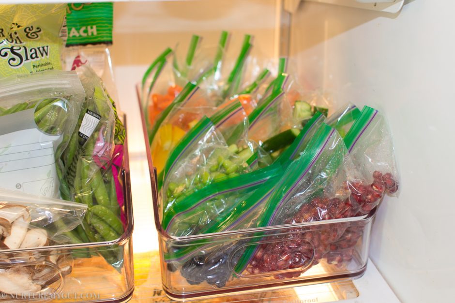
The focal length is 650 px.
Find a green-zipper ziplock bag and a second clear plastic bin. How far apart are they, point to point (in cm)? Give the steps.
Green-zipper ziplock bag: pixel (289, 185), depth ≈ 61.5 cm
Second clear plastic bin: pixel (229, 246), depth ≈ 60.4 cm
Gap in the image plane ≈ 8.1 cm
Depth gap = 61.5 − 60.4 = 1.1 cm
Straight-line distance = √(gap in the image plane² + depth gap²) = √(8.1² + 1.1²) = 8.2 cm
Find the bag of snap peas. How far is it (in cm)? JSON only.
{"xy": [97, 168], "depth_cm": 61.7}
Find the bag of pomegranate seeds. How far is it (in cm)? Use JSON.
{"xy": [306, 200], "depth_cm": 61.9}
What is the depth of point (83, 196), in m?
0.610
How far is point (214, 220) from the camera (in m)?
0.624
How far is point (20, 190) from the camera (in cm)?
59.3
